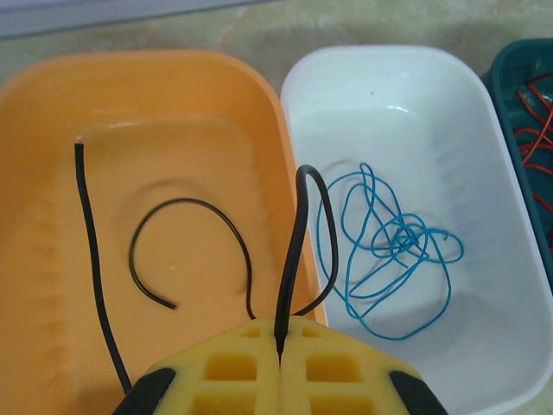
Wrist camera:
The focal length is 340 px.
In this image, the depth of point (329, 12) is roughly 32 centimeters.
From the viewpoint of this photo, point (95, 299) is 22 centimeters away.
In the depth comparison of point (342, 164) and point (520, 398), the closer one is point (520, 398).
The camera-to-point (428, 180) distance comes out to 29 centimeters.
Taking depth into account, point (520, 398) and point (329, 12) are 33 centimeters apart.
